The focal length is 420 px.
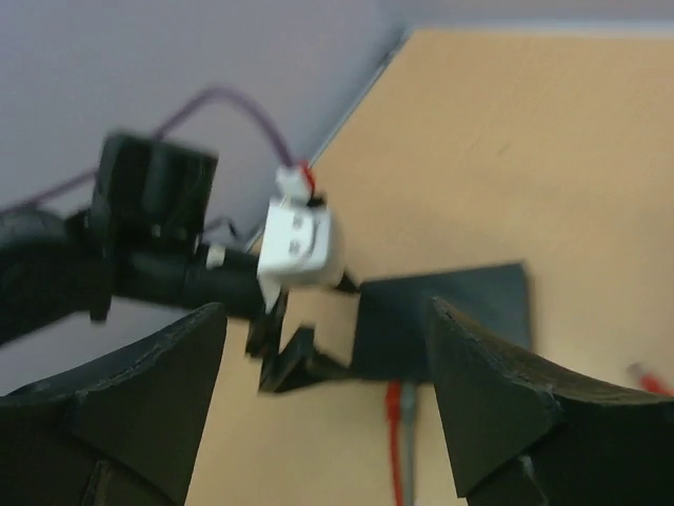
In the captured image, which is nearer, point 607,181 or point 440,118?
point 607,181

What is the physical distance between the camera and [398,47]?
0.675 meters

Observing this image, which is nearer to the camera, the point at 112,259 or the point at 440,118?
the point at 112,259

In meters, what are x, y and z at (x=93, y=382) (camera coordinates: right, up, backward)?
(-0.047, -0.024, -0.078)

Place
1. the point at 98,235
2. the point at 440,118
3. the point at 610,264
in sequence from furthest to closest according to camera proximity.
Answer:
1. the point at 440,118
2. the point at 610,264
3. the point at 98,235

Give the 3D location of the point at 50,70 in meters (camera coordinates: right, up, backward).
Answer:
(-0.314, 0.202, -0.447)

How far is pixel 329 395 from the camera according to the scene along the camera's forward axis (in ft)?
1.408

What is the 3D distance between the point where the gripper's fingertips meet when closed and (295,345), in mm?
156

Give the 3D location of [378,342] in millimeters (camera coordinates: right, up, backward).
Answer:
(39, -85, -415)

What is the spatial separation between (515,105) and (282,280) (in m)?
0.375

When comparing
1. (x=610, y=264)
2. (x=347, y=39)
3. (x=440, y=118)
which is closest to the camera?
(x=610, y=264)

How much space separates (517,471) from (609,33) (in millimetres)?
555

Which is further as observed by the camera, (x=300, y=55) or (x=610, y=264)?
(x=300, y=55)

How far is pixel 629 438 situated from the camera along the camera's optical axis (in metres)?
0.049

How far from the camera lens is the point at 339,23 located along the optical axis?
633 mm

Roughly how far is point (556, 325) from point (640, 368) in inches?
2.53

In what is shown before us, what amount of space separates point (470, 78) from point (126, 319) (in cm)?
58.5

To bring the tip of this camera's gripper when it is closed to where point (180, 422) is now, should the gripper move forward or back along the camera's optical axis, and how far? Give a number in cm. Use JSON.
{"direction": "back", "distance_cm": 4.2}

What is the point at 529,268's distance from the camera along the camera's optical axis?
0.382m

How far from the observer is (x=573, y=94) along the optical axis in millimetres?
450

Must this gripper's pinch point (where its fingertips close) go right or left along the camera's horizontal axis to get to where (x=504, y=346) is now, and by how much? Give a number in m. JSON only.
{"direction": "right", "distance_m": 0.045}

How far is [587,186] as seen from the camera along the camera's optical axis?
1.282 ft

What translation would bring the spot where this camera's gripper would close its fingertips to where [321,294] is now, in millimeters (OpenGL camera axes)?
(-16, -27, -353)

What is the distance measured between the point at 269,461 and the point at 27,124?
44.8 cm

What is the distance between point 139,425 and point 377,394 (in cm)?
34.1

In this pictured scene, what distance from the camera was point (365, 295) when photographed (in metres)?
0.453

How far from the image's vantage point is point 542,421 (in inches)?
2.52
